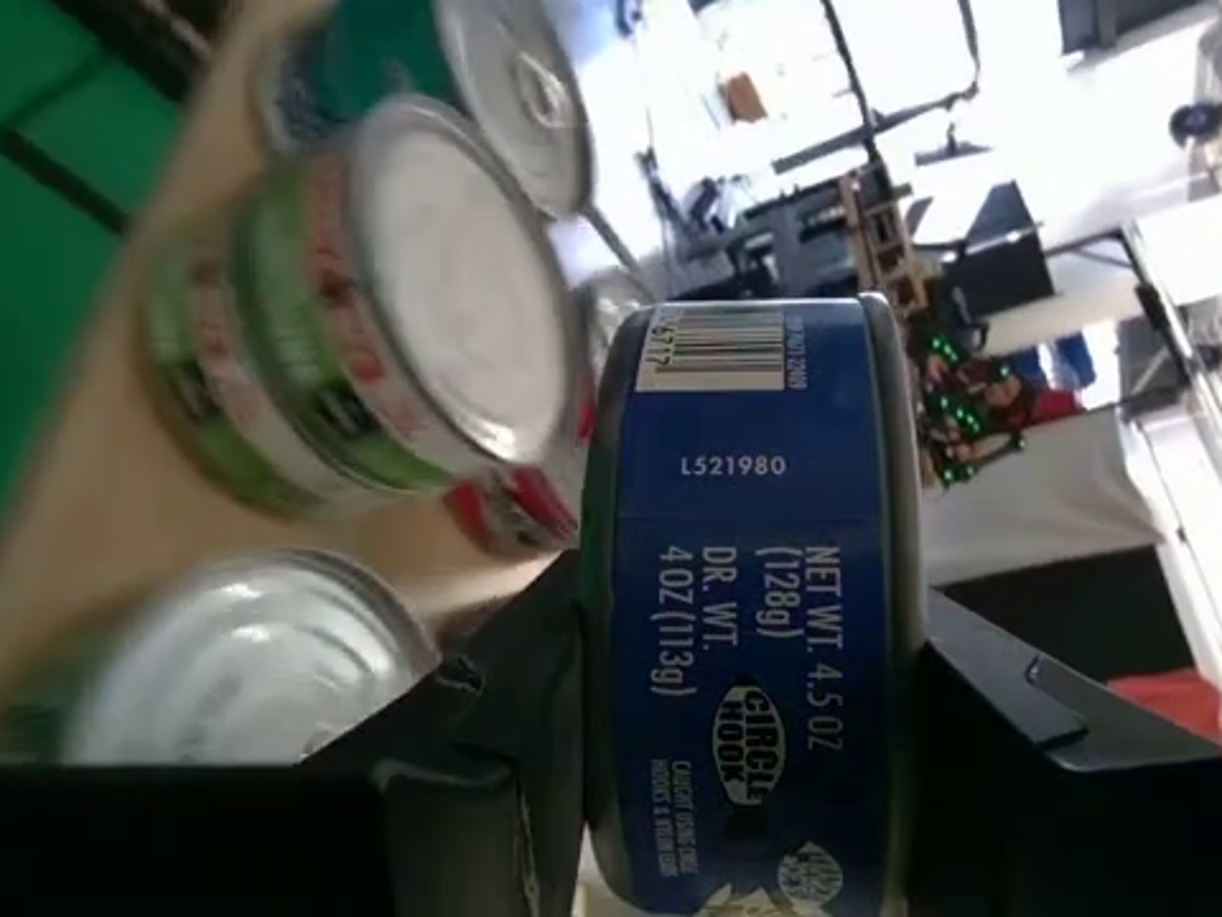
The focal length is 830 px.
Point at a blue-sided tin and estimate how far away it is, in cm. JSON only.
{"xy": [731, 587], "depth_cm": 8.0}
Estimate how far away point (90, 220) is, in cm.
33.7
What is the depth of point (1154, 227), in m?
4.091
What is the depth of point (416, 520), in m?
0.242
